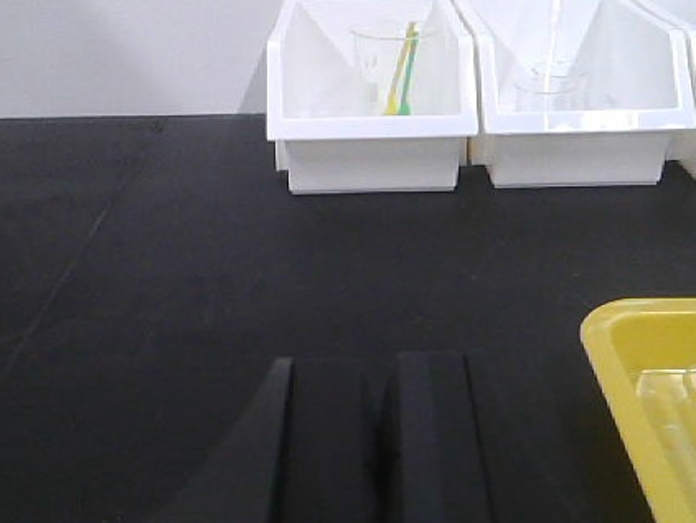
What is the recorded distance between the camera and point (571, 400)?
403 millimetres

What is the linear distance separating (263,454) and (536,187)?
57.2 cm

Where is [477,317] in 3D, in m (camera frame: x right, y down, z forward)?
(0.076, 0.033, 0.476)

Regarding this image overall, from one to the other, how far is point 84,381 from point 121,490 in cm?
8.7

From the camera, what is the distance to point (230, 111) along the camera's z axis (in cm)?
82.4

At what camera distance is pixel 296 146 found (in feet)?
1.992

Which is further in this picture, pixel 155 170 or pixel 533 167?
pixel 155 170

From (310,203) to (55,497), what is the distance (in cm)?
31.3

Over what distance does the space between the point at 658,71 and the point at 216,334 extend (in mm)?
398

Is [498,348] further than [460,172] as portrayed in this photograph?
No

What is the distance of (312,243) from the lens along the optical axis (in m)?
0.565

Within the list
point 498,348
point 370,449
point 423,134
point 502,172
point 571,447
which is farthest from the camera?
point 502,172

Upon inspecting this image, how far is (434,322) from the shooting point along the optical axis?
1.548ft

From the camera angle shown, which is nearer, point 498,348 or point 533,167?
point 498,348

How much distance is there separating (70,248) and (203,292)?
12.2 centimetres

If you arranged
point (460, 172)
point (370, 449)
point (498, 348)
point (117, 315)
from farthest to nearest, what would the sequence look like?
point (460, 172) > point (117, 315) > point (498, 348) > point (370, 449)

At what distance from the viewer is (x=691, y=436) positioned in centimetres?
38.1

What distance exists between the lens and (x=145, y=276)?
1.742 feet

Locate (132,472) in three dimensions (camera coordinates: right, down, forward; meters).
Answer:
(-0.095, 0.094, 0.374)

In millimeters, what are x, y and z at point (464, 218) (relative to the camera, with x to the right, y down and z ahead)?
(85, -31, 592)

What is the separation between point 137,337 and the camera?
0.470 meters

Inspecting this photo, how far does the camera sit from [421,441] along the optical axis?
0.092 metres

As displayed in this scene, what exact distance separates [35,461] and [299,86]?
377 mm
